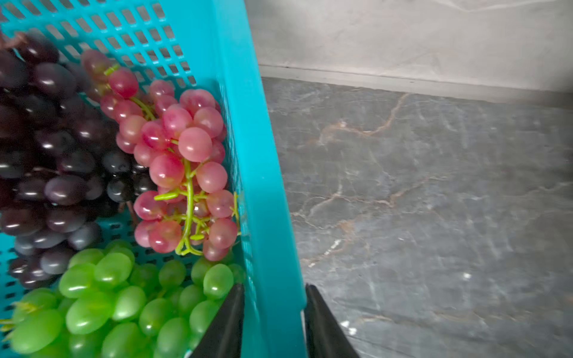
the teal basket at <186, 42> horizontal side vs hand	left
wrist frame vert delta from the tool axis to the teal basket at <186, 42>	up: 10.5 centimetres
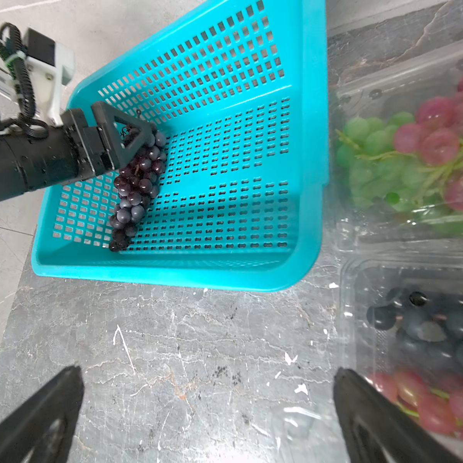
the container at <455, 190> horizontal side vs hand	right
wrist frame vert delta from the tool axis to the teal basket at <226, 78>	up: 10.3 centimetres
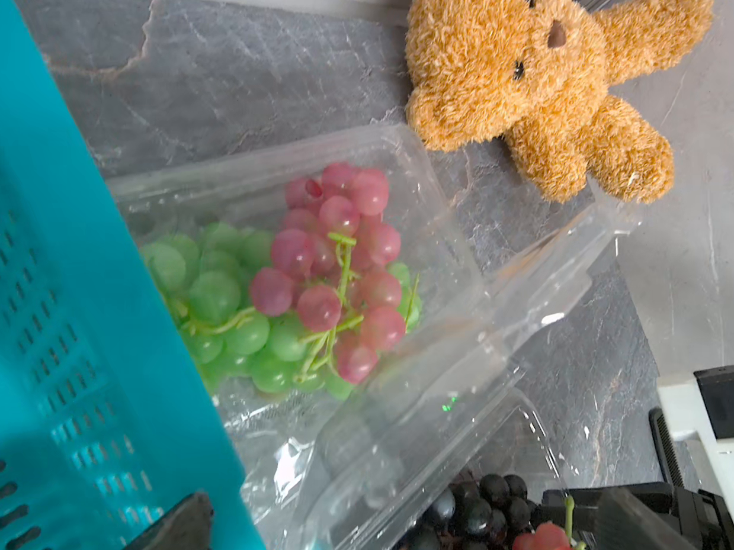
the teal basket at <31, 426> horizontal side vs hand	left
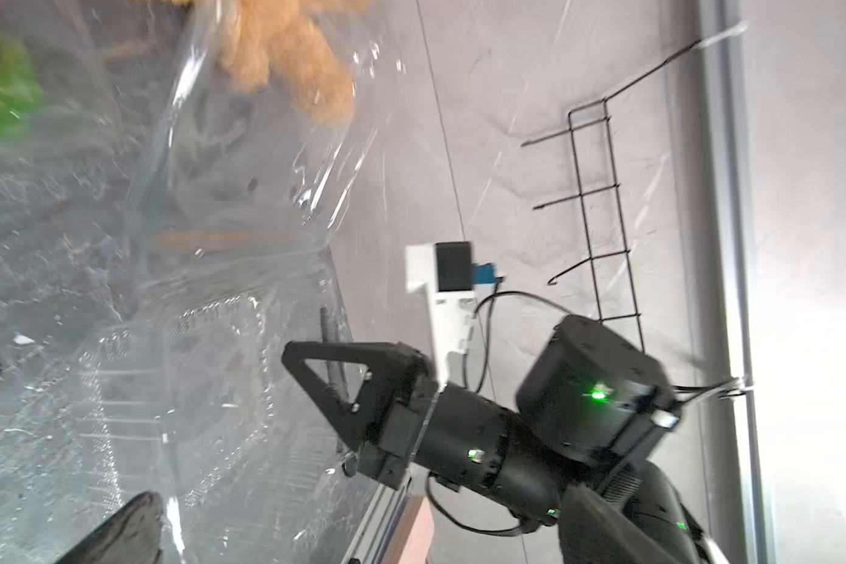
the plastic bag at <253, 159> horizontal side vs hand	left
